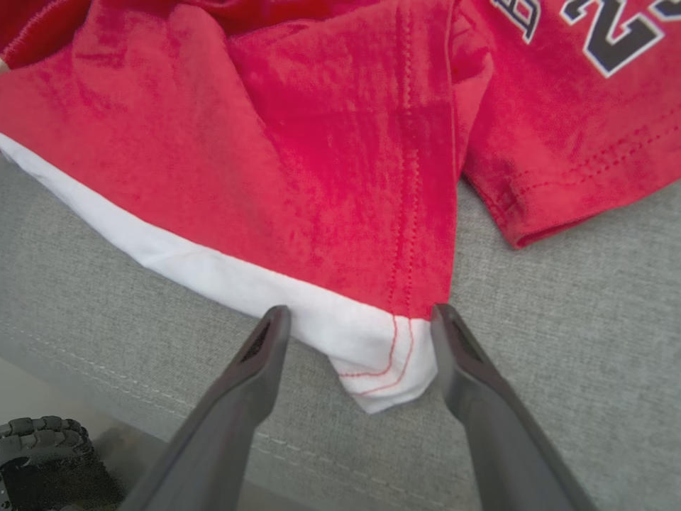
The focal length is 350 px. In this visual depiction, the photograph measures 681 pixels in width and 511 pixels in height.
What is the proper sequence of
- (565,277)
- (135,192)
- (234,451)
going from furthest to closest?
(135,192) → (565,277) → (234,451)

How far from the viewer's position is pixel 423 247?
10.2 centimetres

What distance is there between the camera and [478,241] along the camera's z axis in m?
0.109

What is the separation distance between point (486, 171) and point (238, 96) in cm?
8.8

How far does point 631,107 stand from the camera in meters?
0.090

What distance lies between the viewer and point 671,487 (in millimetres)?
82

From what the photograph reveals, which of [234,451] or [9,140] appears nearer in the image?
[234,451]

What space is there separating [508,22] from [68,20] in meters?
0.192

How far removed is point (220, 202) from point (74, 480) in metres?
0.375

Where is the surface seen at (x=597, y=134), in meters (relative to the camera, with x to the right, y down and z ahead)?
(0.072, -0.034, 0.093)

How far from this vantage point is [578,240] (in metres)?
0.102

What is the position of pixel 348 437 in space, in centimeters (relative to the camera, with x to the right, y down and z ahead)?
(0.3, 5.6, 10.7)

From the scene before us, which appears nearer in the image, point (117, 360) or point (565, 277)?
point (565, 277)

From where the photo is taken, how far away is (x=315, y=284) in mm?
105

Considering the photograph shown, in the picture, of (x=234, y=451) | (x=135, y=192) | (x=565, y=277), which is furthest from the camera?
(x=135, y=192)

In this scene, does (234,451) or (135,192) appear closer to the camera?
(234,451)

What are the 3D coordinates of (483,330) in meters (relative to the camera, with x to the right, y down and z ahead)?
(0.042, 0.022, 0.102)

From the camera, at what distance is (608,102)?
94 millimetres

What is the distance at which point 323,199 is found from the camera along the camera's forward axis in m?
0.115

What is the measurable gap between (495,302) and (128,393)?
0.139 m

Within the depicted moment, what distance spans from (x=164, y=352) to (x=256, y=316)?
0.155ft

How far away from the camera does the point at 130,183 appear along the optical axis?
0.457 ft

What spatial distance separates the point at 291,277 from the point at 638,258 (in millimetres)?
103
